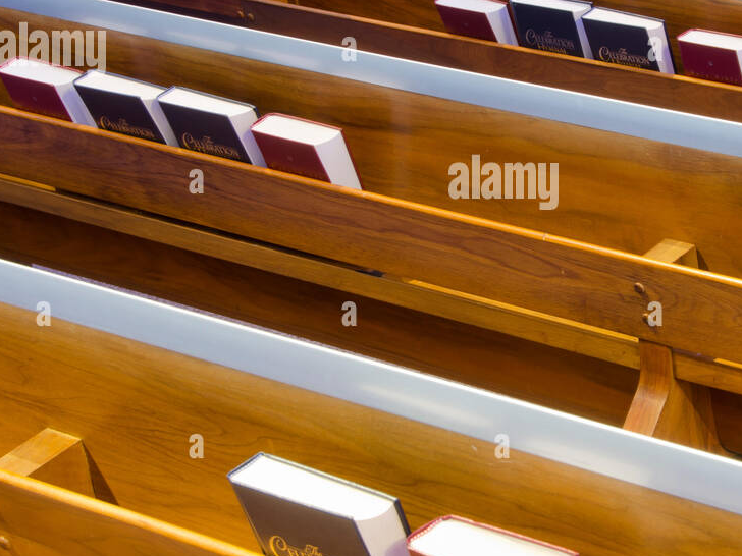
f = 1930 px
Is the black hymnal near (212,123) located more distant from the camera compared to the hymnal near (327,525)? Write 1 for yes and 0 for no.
1
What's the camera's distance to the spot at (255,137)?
~2.74 metres
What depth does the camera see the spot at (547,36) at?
~3.11 metres
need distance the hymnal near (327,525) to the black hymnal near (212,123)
~0.94 metres
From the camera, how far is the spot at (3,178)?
~2.99 metres
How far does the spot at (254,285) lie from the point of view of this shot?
~2.94 metres
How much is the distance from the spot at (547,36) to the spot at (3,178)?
~0.89 metres
